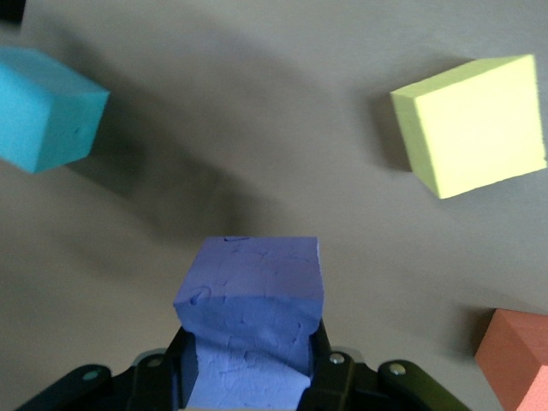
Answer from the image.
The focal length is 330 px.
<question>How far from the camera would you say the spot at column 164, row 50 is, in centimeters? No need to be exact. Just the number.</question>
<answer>24</answer>
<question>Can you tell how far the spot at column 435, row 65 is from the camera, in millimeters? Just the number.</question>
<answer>223</answer>
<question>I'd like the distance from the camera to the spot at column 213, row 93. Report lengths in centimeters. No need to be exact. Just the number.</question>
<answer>24</answer>
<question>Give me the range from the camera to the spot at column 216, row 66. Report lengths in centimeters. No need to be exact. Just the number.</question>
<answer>24</answer>
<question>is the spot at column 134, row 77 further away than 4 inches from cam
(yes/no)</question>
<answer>yes</answer>
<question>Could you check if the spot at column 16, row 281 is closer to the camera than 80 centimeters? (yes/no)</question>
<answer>yes</answer>
